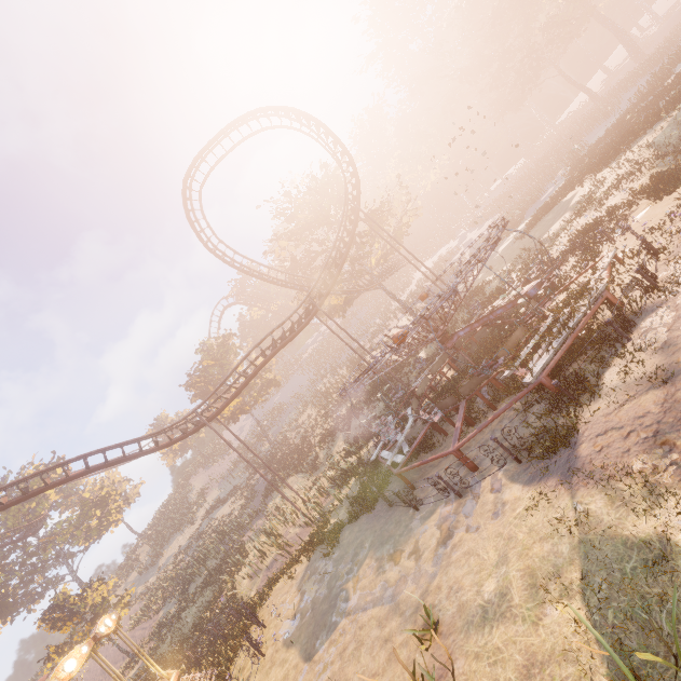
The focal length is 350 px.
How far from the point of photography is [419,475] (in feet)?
44.7

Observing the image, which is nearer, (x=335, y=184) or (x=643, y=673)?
(x=643, y=673)

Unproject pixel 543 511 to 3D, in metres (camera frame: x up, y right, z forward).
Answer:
(-3.30, 3.94, 6.70)

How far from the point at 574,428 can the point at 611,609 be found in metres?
3.64

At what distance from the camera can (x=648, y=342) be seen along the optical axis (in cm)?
770

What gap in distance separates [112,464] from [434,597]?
787 inches

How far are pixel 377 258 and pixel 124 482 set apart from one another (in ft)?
170

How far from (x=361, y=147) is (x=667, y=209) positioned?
191 feet

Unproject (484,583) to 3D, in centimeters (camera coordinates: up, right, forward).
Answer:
(-468, 277, 666)

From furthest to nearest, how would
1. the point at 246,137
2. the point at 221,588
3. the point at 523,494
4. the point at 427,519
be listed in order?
the point at 246,137
the point at 221,588
the point at 427,519
the point at 523,494

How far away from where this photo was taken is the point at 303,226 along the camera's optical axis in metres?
33.9

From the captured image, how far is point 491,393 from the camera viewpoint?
13.2m

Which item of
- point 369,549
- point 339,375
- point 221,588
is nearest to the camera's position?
point 369,549

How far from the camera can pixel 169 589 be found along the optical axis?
3221 centimetres

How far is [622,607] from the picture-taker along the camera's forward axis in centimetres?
453

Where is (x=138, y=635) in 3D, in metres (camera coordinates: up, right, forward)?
(-24.90, -17.07, 29.04)

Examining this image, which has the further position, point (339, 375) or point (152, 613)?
point (339, 375)

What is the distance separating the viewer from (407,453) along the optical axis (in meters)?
13.0

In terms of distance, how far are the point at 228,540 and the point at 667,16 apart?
109 metres

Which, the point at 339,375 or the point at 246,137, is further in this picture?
the point at 339,375

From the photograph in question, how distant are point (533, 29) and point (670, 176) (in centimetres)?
5418

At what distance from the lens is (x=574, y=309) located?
31.6 feet

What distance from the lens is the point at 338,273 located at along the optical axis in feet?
84.1
